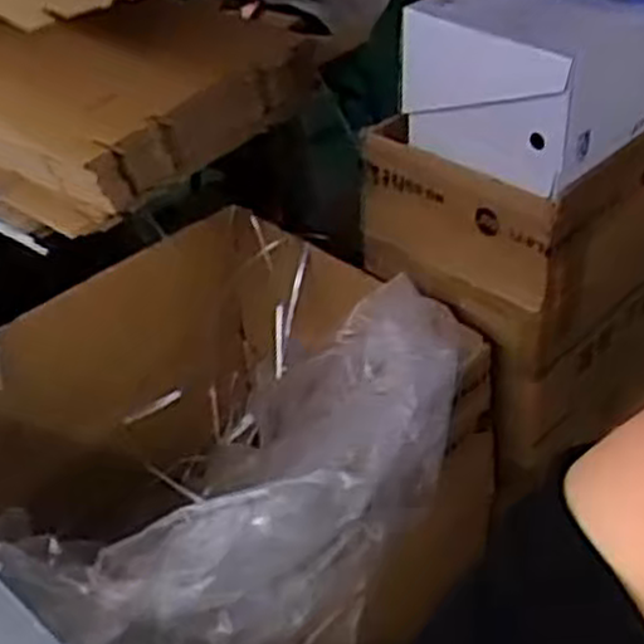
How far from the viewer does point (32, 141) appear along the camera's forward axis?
3.314 feet

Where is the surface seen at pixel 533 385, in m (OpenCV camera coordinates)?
(0.254, 0.076, 1.117)

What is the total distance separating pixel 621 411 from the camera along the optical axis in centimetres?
127.4

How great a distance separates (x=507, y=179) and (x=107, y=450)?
2.408ft

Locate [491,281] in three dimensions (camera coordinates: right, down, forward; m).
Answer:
(0.194, -0.047, 1.073)

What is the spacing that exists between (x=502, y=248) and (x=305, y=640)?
1.560 feet

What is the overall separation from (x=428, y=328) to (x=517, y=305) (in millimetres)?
105

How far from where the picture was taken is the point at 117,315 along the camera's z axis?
1248 mm

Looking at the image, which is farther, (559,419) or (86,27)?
(559,419)

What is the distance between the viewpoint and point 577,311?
1.101 meters

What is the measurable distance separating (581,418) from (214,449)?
59.4cm

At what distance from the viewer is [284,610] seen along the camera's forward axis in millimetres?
930

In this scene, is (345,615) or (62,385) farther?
(62,385)

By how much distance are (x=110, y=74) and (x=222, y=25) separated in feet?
0.471

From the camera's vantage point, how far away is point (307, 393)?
119.6 cm

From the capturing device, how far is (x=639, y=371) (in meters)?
1.304

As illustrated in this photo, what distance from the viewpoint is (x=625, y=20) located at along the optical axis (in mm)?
1003

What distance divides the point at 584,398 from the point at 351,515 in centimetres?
45.9

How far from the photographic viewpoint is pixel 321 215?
1568 mm

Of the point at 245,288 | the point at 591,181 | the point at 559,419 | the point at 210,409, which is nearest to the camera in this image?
the point at 591,181

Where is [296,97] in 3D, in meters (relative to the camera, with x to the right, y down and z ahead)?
(-0.032, -0.283, 1.198)

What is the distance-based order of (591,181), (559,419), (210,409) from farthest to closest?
(210,409) → (559,419) → (591,181)
